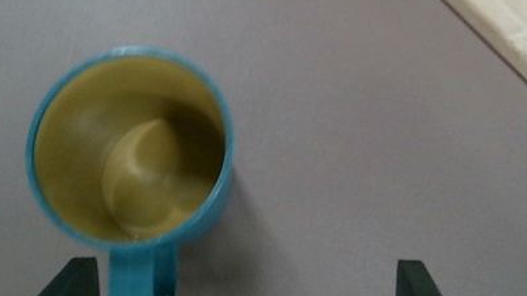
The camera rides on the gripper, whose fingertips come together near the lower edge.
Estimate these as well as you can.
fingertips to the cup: 6.3 in.
